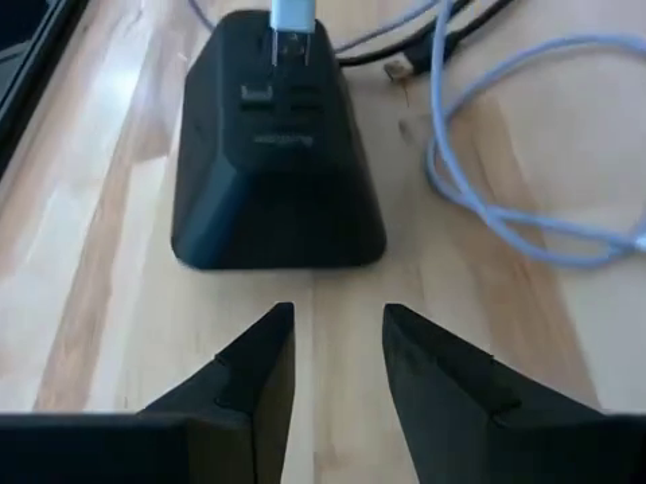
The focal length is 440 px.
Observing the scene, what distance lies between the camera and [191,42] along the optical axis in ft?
1.088

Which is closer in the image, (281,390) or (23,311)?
(281,390)

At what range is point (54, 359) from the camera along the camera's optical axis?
206mm

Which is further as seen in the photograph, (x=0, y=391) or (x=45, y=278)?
(x=45, y=278)

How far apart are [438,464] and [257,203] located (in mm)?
100

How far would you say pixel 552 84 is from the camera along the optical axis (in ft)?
0.687

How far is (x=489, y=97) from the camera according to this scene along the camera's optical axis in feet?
0.709

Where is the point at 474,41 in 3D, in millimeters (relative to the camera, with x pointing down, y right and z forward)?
(-109, 82, 240)

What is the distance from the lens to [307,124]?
0.155 m

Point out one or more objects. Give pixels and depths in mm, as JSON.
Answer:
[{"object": "white USB plug", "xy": [295, 20], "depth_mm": 156}, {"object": "black power hub", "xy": [275, 175], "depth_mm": 145}]

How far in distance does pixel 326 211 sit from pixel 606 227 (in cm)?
10.4

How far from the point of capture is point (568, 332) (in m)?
0.150

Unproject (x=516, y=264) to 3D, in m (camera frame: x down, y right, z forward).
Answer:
(0.008, 0.073, 0.168)

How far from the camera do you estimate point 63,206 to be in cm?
26.9

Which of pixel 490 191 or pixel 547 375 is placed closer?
pixel 547 375

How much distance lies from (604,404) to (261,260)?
122 millimetres

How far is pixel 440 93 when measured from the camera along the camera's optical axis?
0.725 feet

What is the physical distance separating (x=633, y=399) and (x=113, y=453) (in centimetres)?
15.3
